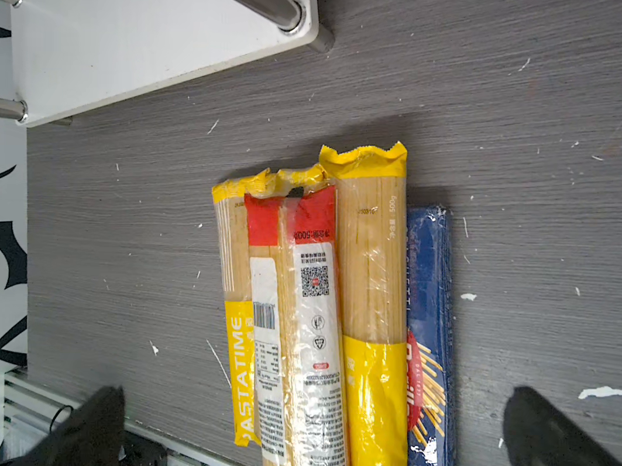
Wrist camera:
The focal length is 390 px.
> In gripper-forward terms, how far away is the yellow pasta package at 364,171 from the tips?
247 millimeters
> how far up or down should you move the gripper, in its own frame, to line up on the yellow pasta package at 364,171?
down: 59 millimeters
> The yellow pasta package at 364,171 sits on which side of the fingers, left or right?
right
